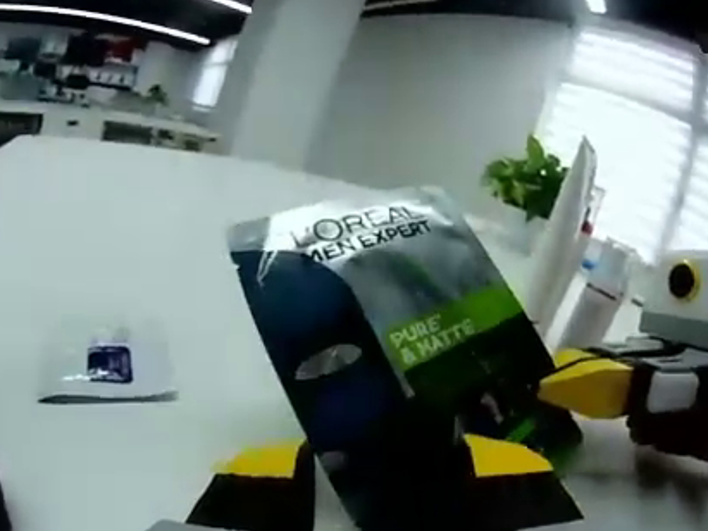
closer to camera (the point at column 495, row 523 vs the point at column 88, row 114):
the point at column 495, row 523
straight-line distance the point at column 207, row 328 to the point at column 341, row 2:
3.29 m
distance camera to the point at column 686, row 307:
0.17 m
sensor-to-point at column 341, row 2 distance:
2.56 m
